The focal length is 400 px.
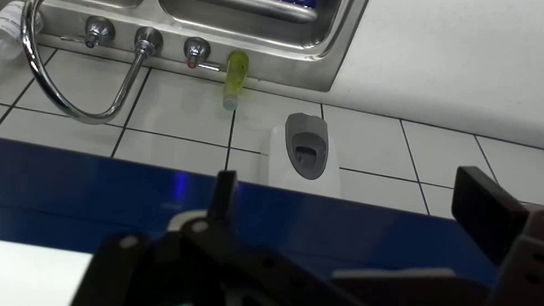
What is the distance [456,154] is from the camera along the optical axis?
0.95 metres

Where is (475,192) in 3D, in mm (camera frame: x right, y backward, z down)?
(73, -146, 14)

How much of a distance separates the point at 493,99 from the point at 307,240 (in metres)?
0.86

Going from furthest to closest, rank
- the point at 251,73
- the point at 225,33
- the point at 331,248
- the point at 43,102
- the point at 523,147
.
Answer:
the point at 523,147
the point at 251,73
the point at 225,33
the point at 43,102
the point at 331,248

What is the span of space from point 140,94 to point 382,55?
0.53 m

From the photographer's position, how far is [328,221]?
0.29m

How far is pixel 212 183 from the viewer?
286 mm

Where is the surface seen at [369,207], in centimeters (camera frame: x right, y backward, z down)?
(7.3, -30.7, 4.1)

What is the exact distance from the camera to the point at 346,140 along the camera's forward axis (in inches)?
35.17

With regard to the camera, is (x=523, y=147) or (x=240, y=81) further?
(x=523, y=147)

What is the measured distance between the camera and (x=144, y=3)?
0.80m

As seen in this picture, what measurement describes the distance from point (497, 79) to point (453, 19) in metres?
0.20

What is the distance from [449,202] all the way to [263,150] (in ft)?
1.31

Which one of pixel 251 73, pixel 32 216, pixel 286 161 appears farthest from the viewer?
pixel 251 73

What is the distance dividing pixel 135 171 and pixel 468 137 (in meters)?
0.94

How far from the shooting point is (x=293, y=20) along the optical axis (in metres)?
0.91

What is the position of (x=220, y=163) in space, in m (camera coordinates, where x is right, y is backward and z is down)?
(-0.097, -0.763, 0.020)

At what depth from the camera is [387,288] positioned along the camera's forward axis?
0.09 metres

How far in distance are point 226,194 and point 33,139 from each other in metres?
0.69

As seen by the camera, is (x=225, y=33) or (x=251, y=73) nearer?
(x=225, y=33)

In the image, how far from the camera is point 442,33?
827mm

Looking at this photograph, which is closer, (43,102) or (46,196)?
(46,196)

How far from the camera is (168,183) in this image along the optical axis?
27.8cm
